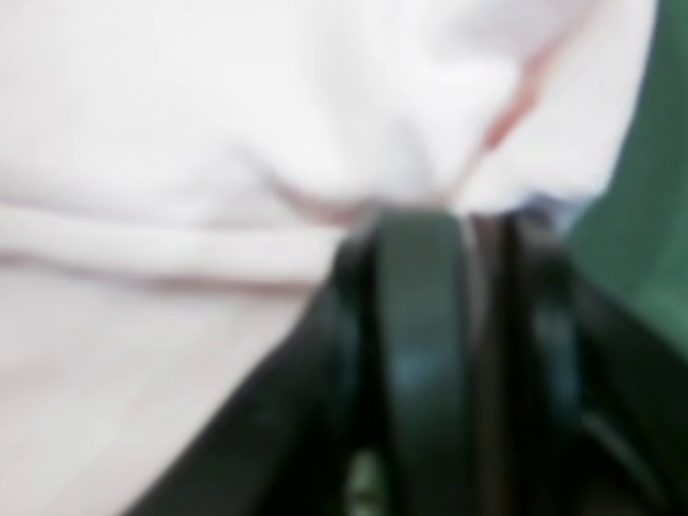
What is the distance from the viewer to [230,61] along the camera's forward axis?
0.428 feet

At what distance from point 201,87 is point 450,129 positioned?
3.7cm

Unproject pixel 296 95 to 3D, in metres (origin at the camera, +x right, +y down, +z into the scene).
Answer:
(-0.006, -0.022, 0.126)

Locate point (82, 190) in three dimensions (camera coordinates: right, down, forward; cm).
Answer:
(-3.6, -0.9, 13.3)

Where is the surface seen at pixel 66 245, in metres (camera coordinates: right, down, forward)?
(-0.038, -0.001, 0.133)

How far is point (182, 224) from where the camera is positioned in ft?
0.423

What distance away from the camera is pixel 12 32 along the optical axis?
0.460ft

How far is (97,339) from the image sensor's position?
0.132 metres

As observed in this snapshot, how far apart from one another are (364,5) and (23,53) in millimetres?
51

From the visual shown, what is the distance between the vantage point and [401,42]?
12.1 cm

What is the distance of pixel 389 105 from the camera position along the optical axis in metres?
0.120

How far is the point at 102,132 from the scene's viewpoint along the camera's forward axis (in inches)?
5.25

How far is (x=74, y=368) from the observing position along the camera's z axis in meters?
0.133

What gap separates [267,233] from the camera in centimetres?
12.6
